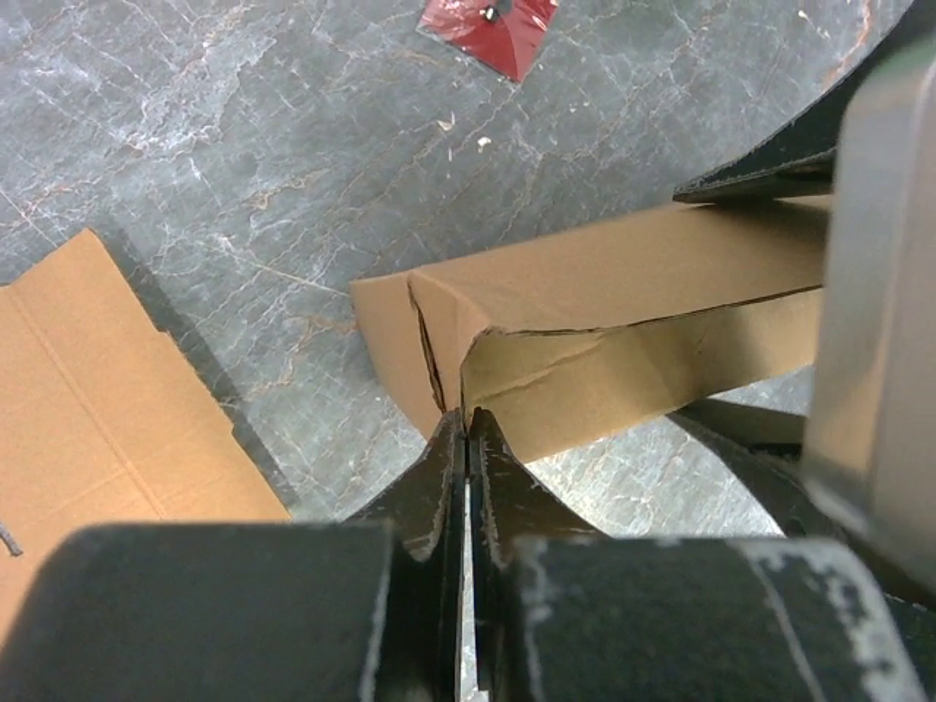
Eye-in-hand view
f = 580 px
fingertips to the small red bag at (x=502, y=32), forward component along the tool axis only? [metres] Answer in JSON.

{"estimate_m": 0.29}

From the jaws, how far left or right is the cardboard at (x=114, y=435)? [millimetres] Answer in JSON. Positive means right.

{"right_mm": -180}

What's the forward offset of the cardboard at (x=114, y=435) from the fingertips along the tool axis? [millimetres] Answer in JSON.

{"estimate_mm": 73}

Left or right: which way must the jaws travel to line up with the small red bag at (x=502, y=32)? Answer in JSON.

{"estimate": "right"}

